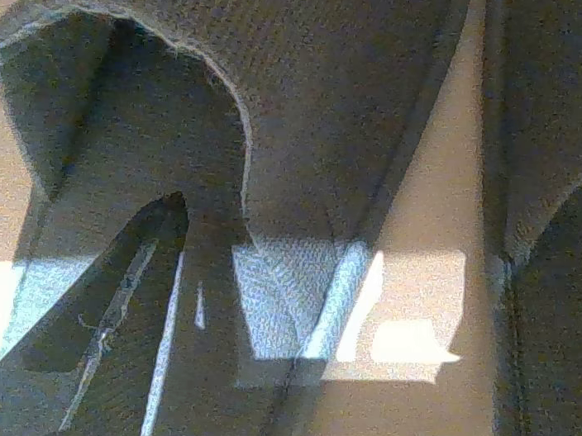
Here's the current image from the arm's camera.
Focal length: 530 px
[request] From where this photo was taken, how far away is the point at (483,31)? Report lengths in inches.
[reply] approximately 6.0 inches
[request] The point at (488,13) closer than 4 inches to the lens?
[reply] no
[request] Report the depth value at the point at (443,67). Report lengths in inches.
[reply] approximately 6.0 inches
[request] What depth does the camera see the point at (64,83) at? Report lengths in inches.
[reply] approximately 5.6 inches
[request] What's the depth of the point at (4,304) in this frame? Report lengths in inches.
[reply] approximately 5.9 inches
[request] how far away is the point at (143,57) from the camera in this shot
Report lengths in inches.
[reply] approximately 6.0 inches
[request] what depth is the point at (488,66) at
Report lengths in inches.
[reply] approximately 5.9 inches
